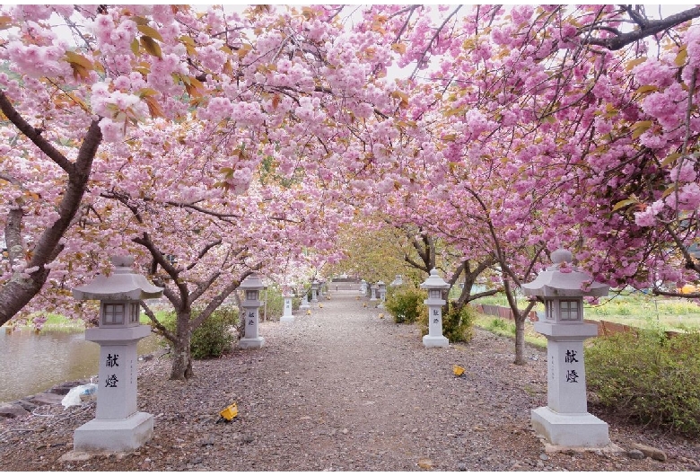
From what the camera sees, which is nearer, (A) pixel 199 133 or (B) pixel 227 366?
(A) pixel 199 133

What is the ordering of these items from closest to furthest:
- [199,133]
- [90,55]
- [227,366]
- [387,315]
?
[90,55] → [199,133] → [227,366] → [387,315]

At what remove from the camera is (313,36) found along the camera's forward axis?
2.81 m

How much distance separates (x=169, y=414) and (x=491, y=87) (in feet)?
15.6

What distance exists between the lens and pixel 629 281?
344cm

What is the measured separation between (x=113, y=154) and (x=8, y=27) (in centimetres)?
283

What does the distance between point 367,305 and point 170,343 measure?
1361 centimetres

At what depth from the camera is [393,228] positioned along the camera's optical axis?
10789mm

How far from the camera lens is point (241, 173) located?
2781mm

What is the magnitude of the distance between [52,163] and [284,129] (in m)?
2.95

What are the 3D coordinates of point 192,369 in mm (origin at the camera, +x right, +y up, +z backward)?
(-2576, -2150, -6613)

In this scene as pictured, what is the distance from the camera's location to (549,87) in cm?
280

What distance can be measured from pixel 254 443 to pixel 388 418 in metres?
1.51

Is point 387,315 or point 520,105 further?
point 387,315

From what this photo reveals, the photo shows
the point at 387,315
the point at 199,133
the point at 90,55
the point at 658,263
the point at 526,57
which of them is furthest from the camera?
the point at 387,315

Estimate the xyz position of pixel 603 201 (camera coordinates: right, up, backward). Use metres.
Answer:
(2.05, 0.29, -3.27)

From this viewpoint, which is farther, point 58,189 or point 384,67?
point 58,189

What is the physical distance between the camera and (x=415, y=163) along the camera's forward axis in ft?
13.1

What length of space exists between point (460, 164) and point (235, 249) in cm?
398

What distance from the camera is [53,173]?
4258mm

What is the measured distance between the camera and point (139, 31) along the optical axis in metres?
1.96

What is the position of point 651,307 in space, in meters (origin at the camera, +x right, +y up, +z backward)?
(12.37, -2.86, -16.61)

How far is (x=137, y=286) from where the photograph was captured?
12.8 feet
